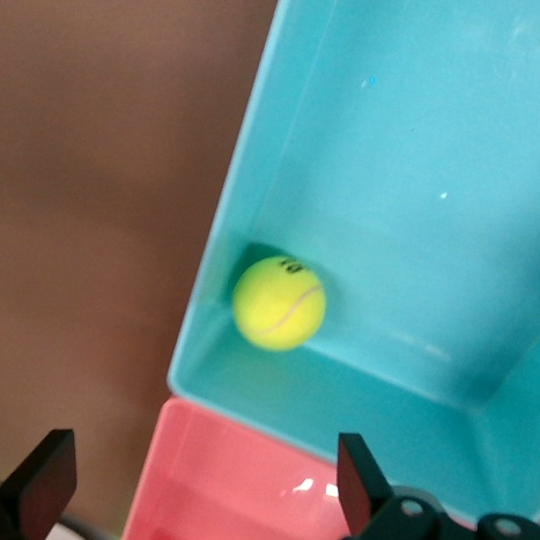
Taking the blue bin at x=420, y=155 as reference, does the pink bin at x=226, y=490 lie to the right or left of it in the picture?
Left.

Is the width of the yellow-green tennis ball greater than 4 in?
Nope.

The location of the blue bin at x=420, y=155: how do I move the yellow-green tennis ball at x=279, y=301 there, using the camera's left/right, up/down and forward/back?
3.6 in to the right, 3.7 in up, 0.3 in back.

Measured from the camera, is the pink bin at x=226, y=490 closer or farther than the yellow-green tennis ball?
Farther.

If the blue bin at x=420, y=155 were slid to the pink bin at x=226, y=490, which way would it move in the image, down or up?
Down.

